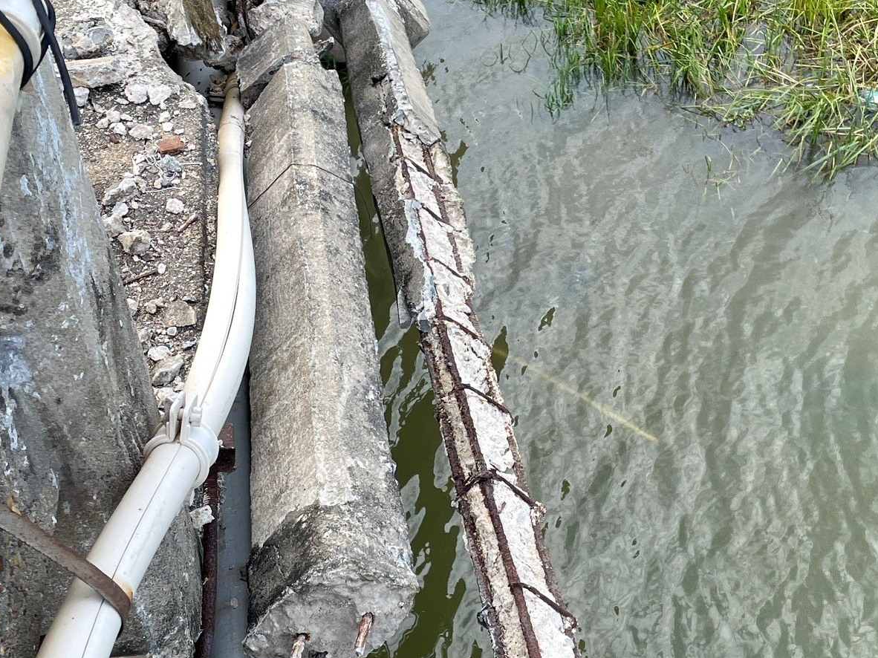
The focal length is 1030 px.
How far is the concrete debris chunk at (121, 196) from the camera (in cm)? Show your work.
Edge pixels: (139, 177), (115, 215)
Physical size: about 11.7 cm
Apparent size = sqrt((139 - 115)^2 + (215 - 177)^2) = 45 px
Depth = focal length * physical size / apparent size = 1030 * 11.7 / 45 = 267.8 cm
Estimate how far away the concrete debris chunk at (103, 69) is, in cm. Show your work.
Edge pixels: (70, 75), (140, 67)
Physical size: about 20.4 cm
Apparent size = sqrt((140 - 70)^2 + (75 - 67)^2) = 70 px
Depth = focal length * physical size / apparent size = 1030 * 20.4 / 70 = 300.2 cm
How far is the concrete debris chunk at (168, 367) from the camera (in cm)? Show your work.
Edge pixels: (182, 353), (152, 384)
Physical size: about 9.7 cm
Apparent size = sqrt((182 - 152)^2 + (384 - 353)^2) = 43 px
Depth = focal length * physical size / apparent size = 1030 * 9.7 / 43 = 232.3 cm
